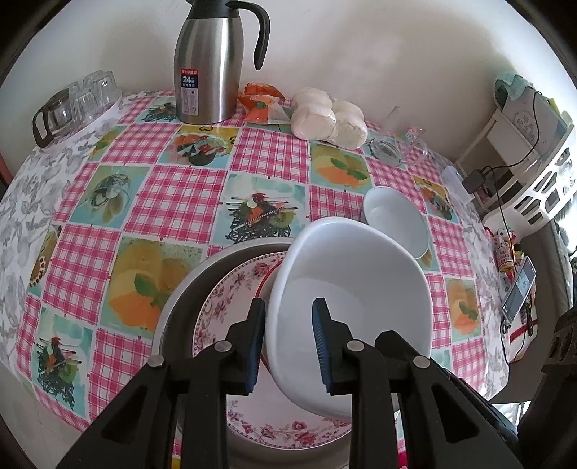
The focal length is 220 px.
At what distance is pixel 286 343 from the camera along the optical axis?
0.401 feet

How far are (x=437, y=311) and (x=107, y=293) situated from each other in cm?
46.0

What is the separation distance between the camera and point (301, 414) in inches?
6.16

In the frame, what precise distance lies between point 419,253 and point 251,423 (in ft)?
0.89

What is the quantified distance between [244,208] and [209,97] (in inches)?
9.05

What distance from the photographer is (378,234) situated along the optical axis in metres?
0.14

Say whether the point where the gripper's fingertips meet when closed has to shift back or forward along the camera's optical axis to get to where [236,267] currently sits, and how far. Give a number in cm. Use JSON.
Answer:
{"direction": "forward", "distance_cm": 5.9}

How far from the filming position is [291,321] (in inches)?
5.25

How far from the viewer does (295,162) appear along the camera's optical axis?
0.34 m

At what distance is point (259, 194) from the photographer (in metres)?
0.30

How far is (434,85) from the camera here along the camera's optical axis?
0.39m

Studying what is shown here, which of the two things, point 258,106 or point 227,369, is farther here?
point 258,106

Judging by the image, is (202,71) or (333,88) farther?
(333,88)

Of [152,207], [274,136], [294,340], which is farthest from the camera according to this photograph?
[274,136]

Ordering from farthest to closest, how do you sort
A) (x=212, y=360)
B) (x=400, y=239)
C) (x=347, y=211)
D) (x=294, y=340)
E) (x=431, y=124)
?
(x=431, y=124) → (x=347, y=211) → (x=400, y=239) → (x=294, y=340) → (x=212, y=360)

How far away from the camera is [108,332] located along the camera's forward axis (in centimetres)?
17.3

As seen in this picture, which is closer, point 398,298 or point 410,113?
point 398,298

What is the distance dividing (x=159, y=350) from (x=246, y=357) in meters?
0.10

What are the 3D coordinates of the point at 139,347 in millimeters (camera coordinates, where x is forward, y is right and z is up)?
(178, -157, -106)

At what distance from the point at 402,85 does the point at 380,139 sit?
0.779 ft

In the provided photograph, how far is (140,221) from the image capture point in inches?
9.52

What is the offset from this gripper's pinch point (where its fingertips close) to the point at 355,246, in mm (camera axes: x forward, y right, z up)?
(10, 44, 36)

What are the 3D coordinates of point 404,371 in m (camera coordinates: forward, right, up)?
(0.065, 0.044, -0.046)

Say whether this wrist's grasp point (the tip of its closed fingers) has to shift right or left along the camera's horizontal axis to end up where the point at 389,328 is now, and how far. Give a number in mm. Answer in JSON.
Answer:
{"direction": "right", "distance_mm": 76}

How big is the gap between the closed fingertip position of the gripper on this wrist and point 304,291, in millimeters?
20

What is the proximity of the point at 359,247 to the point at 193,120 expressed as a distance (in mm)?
385

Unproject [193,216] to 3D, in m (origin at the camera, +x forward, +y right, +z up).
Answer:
(0.264, -0.120, 0.040)
